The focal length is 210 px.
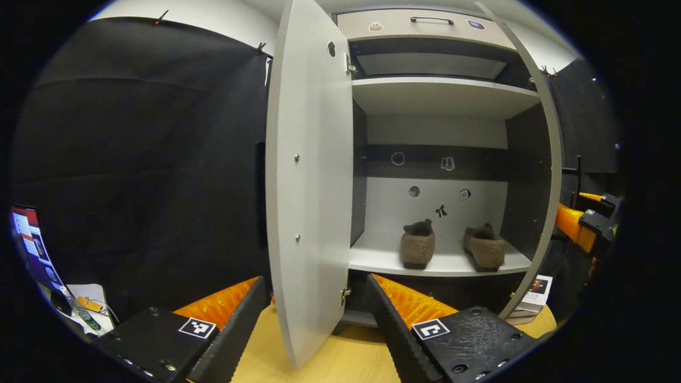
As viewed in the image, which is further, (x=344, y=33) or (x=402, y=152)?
(x=402, y=152)

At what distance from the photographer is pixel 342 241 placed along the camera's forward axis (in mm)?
395

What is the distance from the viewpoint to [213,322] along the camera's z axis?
0.07m

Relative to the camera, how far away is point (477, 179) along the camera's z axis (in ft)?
1.89

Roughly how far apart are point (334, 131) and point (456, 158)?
0.47m

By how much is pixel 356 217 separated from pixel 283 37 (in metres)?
0.51

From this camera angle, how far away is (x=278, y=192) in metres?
0.19

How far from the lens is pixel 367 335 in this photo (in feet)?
1.61

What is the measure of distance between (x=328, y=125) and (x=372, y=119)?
0.40 m

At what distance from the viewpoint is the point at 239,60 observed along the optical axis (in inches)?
44.66

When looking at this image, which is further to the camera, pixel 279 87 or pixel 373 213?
pixel 373 213

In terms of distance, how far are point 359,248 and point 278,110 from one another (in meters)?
0.47

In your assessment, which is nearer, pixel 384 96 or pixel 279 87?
pixel 279 87

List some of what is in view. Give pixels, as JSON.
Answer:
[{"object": "shoe cabinet", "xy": [428, 21]}, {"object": "wooden tabletop", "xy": [358, 354]}]

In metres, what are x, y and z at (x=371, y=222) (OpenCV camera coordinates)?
(0.107, 0.120, 0.688)

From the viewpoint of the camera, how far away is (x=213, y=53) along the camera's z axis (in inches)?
36.72

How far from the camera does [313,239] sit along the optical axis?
0.27 meters

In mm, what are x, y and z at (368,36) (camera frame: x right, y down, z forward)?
(81, -443, 381)
